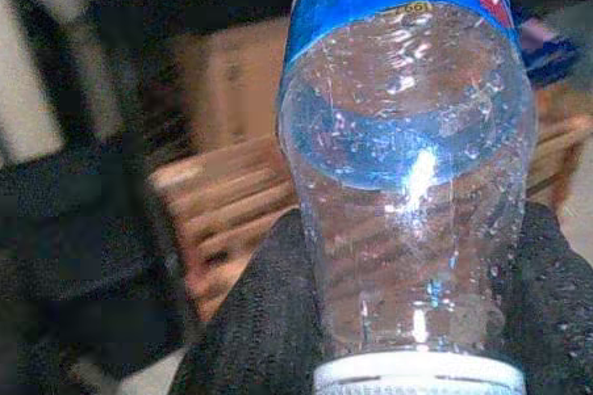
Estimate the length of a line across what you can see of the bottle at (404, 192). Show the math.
Real span ≈ 3.3 cm
Endpoints: (299, 192), (523, 192)
Span in the image = 523 − 299 = 224 px
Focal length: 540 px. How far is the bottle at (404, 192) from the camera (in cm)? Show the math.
Depth = focal length × real span / span in the image = 540 × 3.3 / 224 = 8.0 cm
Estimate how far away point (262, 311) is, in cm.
6.7
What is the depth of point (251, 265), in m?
0.076
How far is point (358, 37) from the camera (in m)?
0.082
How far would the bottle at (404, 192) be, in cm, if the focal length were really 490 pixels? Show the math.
Depth = focal length × real span / span in the image = 490 × 3.3 / 224 = 7.2 cm
